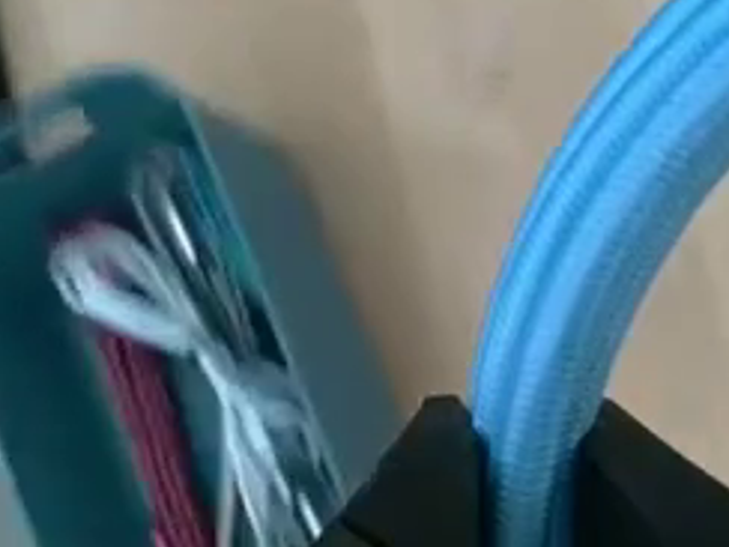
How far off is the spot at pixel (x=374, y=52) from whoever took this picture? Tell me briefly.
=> 0.340 m or so.
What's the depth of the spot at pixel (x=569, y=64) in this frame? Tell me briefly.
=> About 0.312 m.
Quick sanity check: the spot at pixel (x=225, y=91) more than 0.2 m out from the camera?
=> Yes
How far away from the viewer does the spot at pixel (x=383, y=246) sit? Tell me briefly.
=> 0.344 m or so.
